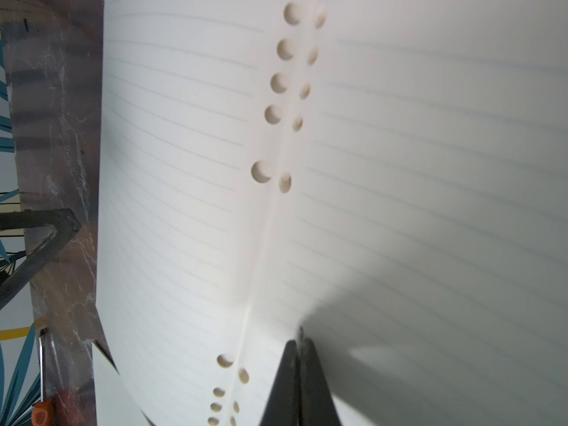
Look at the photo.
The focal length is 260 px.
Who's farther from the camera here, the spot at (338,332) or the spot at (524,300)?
Given the spot at (338,332) and the spot at (524,300), the farther one from the lens is the spot at (338,332).
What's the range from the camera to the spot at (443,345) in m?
The spot at (443,345) has a depth from the camera of 0.07 metres.
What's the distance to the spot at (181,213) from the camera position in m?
In this image, the depth of the spot at (181,213) is roughly 0.12 metres.
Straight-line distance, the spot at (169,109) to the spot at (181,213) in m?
From the spot at (169,109) to the spot at (181,213) it is 0.04 metres.
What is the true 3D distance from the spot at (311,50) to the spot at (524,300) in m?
The direct distance between the spot at (311,50) and the spot at (524,300) works out to 0.08 metres.
